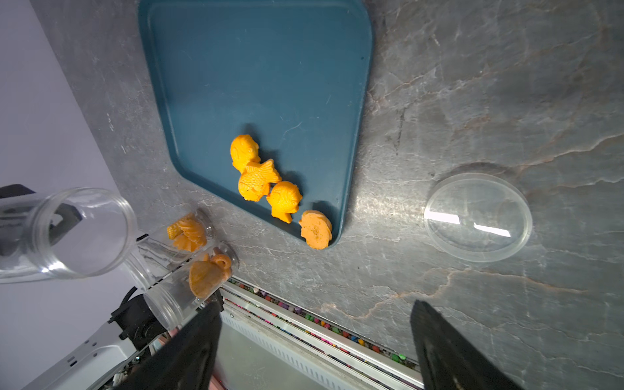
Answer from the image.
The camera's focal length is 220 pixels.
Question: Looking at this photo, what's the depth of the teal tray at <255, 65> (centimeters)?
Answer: 22.1

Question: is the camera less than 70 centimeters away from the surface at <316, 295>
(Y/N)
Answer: Y

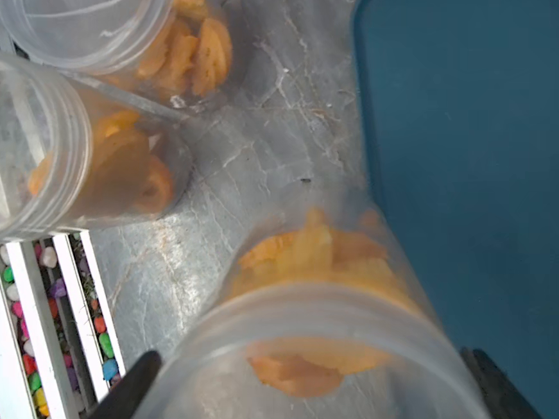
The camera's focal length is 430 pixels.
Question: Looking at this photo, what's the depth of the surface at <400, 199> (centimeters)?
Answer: 25.3

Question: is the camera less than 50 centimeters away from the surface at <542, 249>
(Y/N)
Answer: Y

